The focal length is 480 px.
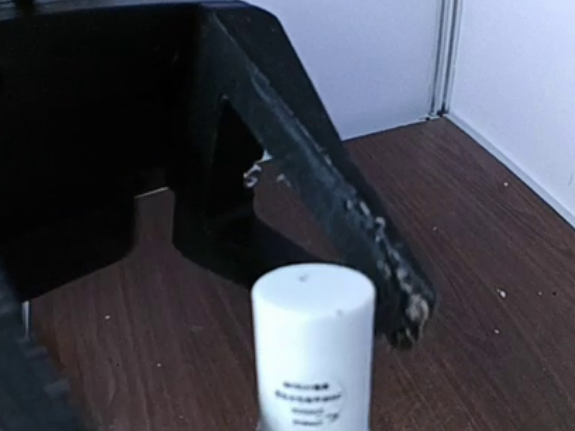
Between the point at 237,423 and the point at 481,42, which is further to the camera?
the point at 481,42

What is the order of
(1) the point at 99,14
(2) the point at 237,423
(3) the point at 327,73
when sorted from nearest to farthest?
(1) the point at 99,14 < (2) the point at 237,423 < (3) the point at 327,73

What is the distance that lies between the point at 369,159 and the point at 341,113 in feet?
0.383

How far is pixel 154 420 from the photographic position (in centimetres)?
41.5

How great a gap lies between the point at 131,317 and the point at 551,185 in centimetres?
60.6

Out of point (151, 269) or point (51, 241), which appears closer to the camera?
point (51, 241)

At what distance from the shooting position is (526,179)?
66.0 centimetres

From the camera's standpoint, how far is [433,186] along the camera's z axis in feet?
2.152

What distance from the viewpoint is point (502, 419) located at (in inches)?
15.36

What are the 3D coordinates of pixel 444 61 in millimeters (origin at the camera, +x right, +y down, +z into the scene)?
(276, -275, 788)

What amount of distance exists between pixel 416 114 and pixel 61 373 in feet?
2.322

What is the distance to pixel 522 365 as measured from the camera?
43.2cm

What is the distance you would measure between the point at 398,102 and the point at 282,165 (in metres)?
0.780

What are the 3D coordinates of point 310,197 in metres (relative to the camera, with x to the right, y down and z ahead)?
(0.004, -0.003, 0.085)

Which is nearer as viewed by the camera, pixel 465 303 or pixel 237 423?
pixel 237 423

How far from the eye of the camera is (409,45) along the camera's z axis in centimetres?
76.0

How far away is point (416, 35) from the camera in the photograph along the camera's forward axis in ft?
2.471

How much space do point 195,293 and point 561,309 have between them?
42.2 centimetres

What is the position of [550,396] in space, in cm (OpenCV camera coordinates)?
(26.0, 17.8, 40.1)

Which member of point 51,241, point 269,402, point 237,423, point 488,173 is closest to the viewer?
point 269,402

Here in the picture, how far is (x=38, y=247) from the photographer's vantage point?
0.343 ft

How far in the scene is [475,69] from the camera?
2.416 ft

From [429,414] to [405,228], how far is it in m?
0.255
